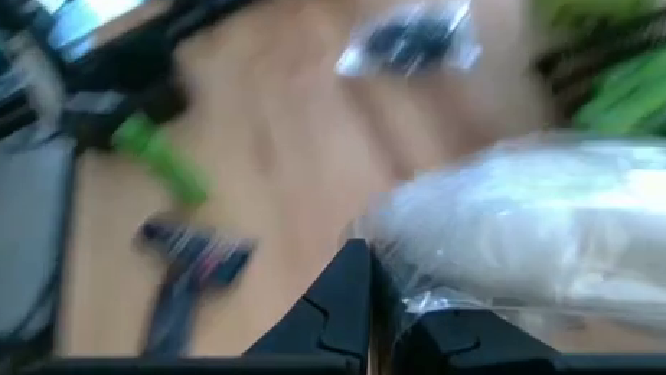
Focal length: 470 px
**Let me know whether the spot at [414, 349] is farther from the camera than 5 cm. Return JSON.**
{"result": true}

